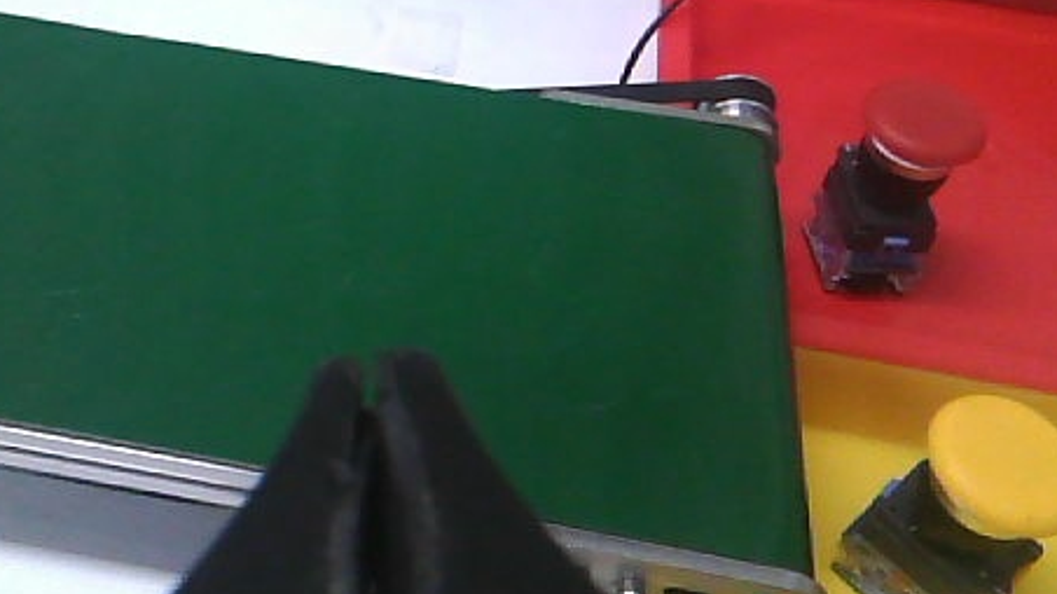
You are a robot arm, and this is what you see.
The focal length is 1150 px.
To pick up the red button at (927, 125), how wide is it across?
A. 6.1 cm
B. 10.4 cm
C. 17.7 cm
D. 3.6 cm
D
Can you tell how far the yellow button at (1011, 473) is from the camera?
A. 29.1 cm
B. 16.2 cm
A
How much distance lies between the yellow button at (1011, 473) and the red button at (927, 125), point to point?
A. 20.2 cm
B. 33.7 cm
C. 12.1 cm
C
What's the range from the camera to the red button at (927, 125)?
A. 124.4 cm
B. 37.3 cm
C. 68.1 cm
B
